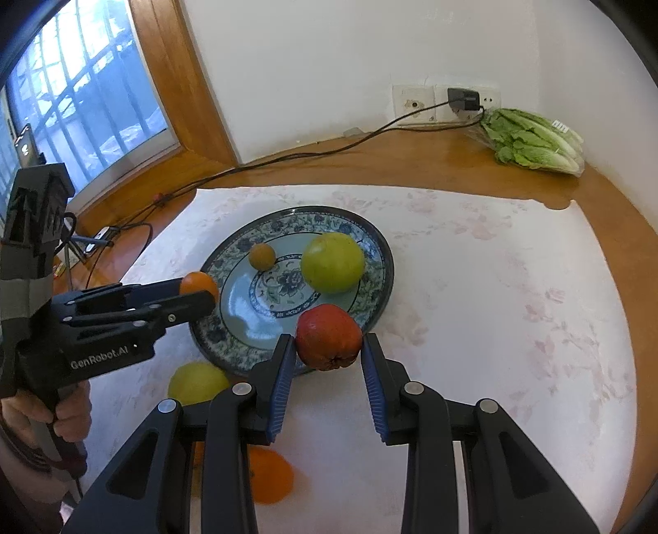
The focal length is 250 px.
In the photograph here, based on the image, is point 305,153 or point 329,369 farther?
point 305,153

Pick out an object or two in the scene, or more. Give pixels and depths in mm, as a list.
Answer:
- round red apple (328, 336): 110 mm

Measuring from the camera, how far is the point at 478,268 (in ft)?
0.606

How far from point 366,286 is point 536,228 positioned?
19.5 centimetres

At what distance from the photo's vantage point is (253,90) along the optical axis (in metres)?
0.355

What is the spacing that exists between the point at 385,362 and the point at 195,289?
145 mm

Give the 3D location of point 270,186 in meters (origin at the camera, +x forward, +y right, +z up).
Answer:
(0.355, -0.090, 0.131)

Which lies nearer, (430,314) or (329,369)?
(329,369)

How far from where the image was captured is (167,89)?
0.296m

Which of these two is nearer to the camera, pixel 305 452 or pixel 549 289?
pixel 305 452

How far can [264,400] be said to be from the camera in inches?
2.76

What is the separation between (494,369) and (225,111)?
0.533 metres

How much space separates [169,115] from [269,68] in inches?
8.24

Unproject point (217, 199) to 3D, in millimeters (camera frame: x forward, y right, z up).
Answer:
(361, -179, 119)

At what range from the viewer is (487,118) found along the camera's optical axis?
0.998 feet

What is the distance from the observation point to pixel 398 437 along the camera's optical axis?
0.063 metres

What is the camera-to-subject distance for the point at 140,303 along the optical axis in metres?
0.155

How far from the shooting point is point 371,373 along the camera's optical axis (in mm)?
94
